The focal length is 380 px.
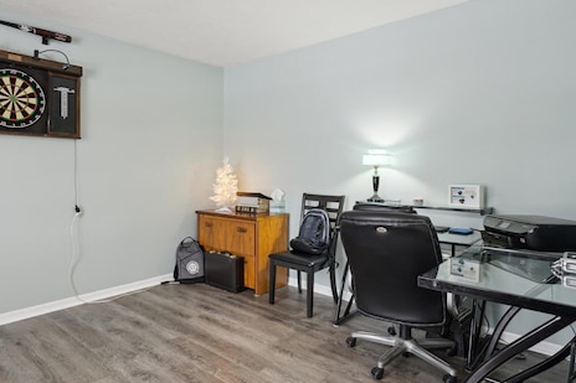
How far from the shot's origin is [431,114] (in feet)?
10.9

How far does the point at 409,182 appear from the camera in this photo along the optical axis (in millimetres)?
3466

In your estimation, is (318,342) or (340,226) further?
(318,342)

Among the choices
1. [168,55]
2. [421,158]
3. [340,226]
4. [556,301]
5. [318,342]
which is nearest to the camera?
[556,301]

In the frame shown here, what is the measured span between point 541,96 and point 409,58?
104 centimetres

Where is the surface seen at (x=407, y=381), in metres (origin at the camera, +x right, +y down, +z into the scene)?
(0.69, 1.11, 2.39)

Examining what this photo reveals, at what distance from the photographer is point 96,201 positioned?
3.57 meters

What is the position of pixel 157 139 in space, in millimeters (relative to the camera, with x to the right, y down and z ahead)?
(-1454, -578, 4077)

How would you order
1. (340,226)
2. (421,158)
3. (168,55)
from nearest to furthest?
1. (340,226)
2. (421,158)
3. (168,55)

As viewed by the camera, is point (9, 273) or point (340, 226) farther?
point (9, 273)

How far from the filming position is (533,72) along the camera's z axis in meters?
2.84

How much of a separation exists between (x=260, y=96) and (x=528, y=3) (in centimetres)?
263

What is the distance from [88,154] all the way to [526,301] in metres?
3.49

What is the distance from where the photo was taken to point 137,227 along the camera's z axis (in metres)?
3.93

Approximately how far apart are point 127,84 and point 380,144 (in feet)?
8.56

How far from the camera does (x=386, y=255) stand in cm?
228

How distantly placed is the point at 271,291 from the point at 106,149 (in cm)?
212

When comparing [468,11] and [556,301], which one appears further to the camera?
[468,11]

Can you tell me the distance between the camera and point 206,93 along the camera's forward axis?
4633mm

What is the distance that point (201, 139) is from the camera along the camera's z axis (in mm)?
4590

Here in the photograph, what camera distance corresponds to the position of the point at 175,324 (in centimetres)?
308

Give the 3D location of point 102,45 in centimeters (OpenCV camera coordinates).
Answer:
(-184, -145, 355)

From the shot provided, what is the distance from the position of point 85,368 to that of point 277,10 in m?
2.97
